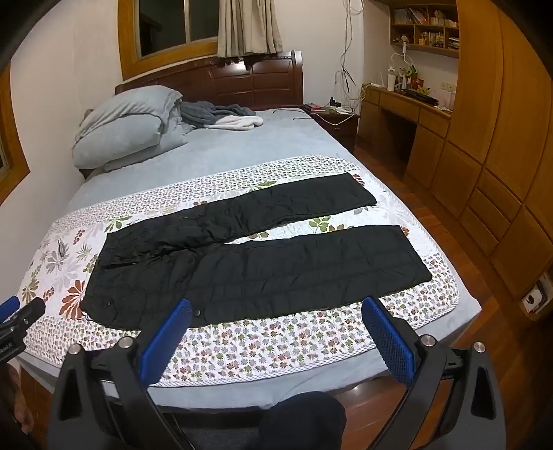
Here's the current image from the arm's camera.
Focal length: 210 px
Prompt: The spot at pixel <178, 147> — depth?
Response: The depth is 1.170 m.

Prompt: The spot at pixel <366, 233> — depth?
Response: The depth is 0.556 m.

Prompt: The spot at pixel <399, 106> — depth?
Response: The depth is 1.432 m.

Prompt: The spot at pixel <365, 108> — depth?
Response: The depth is 1.906 m.

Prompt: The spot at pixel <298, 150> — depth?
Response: The depth is 1.011 m.

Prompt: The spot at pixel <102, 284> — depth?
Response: The depth is 0.468 m.

